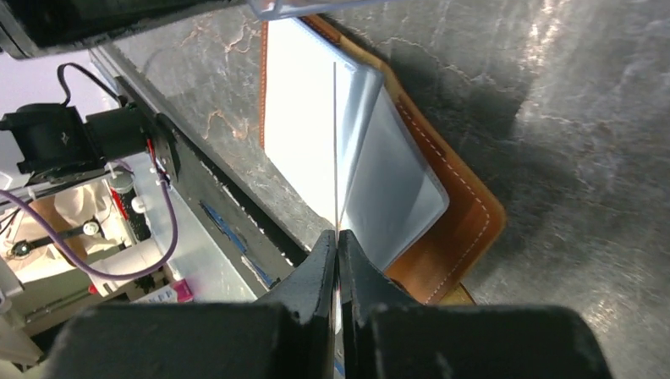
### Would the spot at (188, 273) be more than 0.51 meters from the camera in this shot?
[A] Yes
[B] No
A

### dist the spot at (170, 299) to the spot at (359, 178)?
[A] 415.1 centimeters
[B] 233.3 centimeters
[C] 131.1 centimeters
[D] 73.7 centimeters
D

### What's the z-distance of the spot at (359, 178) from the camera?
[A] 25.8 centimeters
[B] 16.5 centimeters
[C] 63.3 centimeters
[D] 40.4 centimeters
B

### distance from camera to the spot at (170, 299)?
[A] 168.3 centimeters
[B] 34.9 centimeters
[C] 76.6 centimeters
C

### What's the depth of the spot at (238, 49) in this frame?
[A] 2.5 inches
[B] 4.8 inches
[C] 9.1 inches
C

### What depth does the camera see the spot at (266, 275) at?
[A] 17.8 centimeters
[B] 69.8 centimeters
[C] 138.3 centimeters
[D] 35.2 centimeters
D

